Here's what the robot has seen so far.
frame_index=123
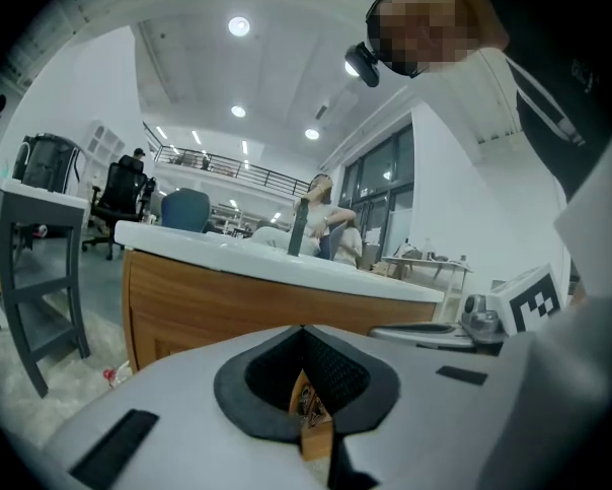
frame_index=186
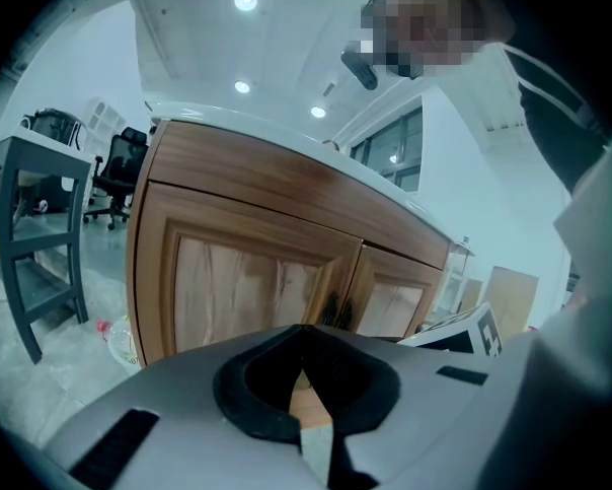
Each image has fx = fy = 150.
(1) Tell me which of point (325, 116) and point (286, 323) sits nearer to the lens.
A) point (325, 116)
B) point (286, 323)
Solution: B
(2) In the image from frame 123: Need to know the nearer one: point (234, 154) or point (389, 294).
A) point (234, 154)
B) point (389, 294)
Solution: B
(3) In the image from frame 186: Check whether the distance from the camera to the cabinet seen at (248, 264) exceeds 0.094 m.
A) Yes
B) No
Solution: A
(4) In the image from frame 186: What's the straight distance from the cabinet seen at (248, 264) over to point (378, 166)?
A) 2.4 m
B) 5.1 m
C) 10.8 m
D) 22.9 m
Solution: B
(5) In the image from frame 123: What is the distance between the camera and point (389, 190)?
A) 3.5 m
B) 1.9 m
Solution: A
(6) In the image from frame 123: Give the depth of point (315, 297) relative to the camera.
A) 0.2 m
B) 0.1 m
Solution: A
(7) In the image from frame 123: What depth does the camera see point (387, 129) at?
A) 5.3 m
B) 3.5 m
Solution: B
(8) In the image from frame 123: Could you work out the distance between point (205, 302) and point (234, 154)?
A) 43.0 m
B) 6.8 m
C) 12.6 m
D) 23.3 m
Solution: B
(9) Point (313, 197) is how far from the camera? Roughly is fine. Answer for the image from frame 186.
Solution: 0.2 m
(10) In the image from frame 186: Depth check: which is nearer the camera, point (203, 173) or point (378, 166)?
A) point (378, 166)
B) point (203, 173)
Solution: B
